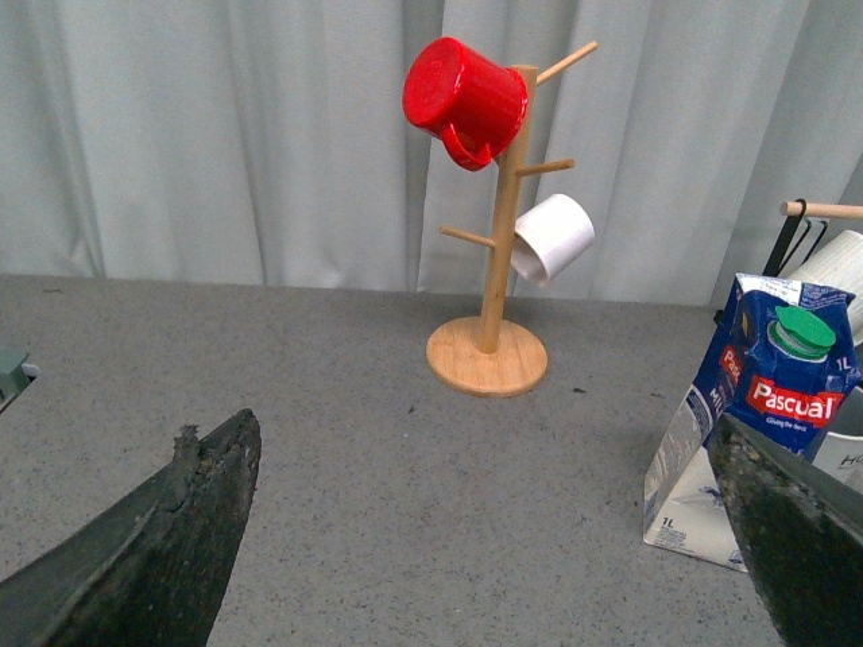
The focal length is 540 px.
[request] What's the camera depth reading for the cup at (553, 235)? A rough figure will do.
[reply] 0.50 m
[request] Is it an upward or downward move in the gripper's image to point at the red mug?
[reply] up
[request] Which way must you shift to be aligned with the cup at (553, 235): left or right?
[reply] right
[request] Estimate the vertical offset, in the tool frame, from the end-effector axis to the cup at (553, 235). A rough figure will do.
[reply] down by 0.11 m
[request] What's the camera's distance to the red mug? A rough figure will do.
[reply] 0.38 m
